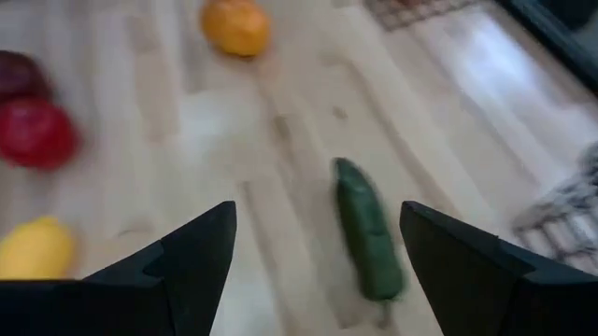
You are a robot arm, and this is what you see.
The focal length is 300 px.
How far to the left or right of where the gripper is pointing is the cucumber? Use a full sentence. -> Relative to the jaws, the side-to-side position of the cucumber is 46 mm to the right.
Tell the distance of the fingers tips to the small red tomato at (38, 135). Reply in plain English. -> Straight-line range from the fingertips to the small red tomato at (38, 135): 305 mm.
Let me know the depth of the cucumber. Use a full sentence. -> In this image, the depth of the cucumber is roughly 242 mm.
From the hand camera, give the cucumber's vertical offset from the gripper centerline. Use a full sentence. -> In the wrist camera image, the vertical offset of the cucumber from the gripper's pointing line is 83 mm down.
